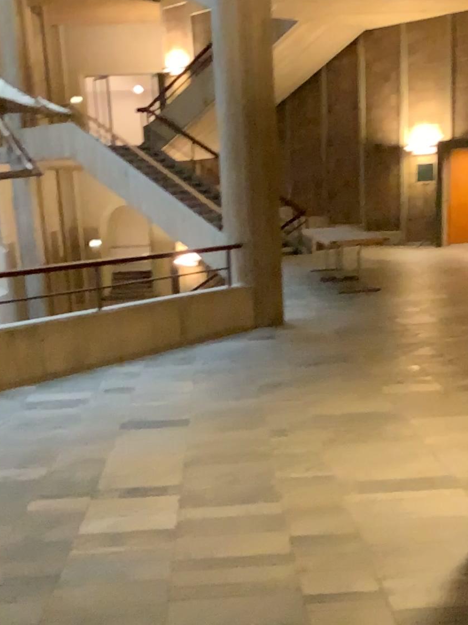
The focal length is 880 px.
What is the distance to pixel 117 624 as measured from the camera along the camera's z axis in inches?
120

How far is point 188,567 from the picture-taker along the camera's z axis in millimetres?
3505

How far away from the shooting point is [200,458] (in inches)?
193

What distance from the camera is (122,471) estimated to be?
476 cm

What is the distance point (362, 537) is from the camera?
3694 mm
